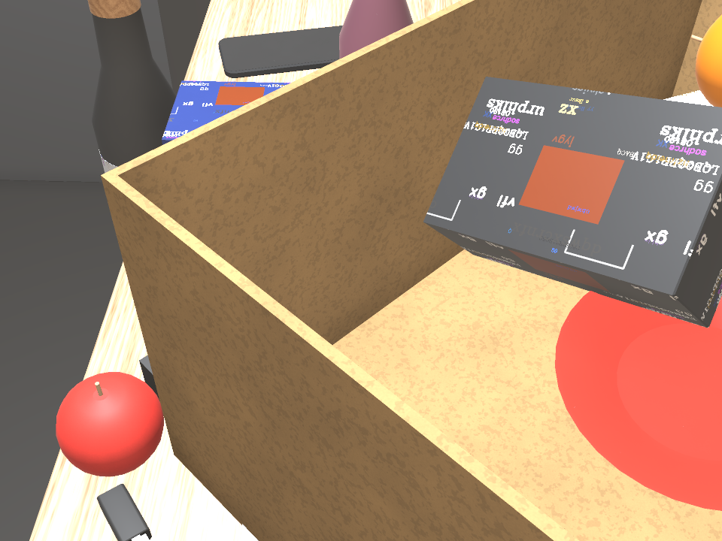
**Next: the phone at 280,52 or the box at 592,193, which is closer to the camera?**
the box

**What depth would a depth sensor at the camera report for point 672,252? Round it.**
39 cm

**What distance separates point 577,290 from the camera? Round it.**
62 cm

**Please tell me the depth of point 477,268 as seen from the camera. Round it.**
64 cm

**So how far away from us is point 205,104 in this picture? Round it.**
50 cm

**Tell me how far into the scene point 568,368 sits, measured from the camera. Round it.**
43 cm

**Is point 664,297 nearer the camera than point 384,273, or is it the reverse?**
point 664,297

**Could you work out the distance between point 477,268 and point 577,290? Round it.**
8 cm

